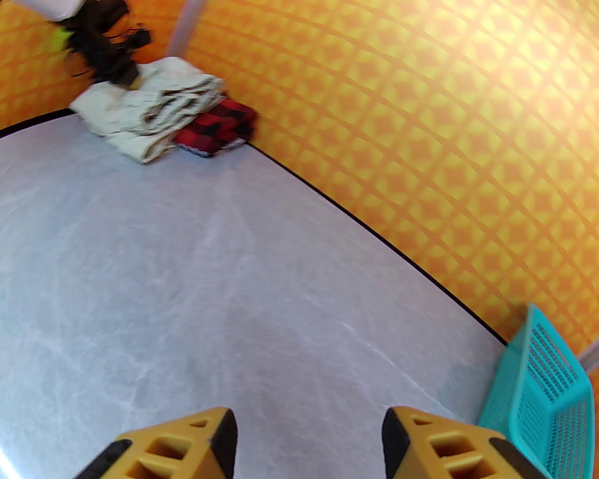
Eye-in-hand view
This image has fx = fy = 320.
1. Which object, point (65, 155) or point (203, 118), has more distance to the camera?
Point (203, 118)
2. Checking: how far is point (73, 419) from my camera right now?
164 millimetres
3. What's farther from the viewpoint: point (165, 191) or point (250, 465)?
Point (165, 191)
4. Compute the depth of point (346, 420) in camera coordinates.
278 millimetres
